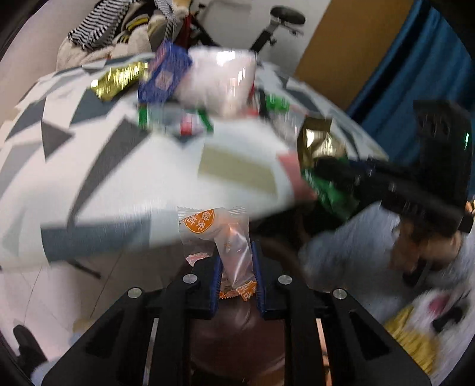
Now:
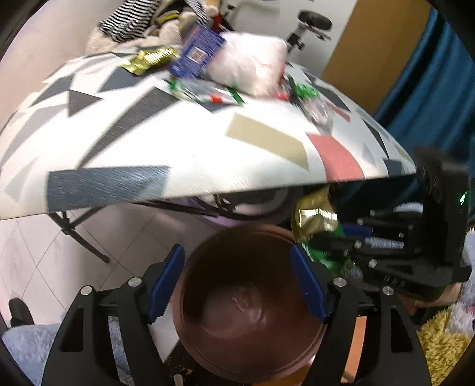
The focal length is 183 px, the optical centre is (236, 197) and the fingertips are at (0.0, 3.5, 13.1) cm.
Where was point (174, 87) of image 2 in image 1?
[143, 118]
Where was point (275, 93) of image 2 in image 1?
[244, 111]
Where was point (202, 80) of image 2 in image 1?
[171, 103]
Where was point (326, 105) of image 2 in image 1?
[297, 116]
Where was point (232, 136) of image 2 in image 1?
[203, 171]
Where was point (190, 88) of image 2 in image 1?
[159, 118]
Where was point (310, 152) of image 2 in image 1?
[279, 175]
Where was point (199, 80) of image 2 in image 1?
[167, 105]
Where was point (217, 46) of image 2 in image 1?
[184, 69]
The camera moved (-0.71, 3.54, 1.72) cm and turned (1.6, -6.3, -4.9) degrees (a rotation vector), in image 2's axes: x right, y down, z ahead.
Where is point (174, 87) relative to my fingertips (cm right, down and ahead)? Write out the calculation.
In image 1: (143, 118)
Lens distortion: too large to triangulate
Depth: about 17.8 cm
Right of the camera: about -7.3 cm
Down from the camera: about -13.0 cm
Offset = (right, down, depth) - fingertips = (-7.3, -13.0, 17.8) - (0.0, 3.5, 13.1) = (-7.3, -16.5, 4.7) cm
Between the fingers? no
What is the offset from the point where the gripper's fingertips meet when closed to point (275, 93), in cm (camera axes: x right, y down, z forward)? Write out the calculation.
In image 1: (244, 111)
Lens distortion: too large to triangulate
Depth: about 24.0 cm
Right of the camera: about 5.9 cm
Down from the camera: about -15.8 cm
Offset = (right, down, depth) - fingertips = (5.9, -15.8, 24.0) - (0.0, 3.5, 13.1) = (5.9, -19.3, 10.9) cm
Between the fingers? no
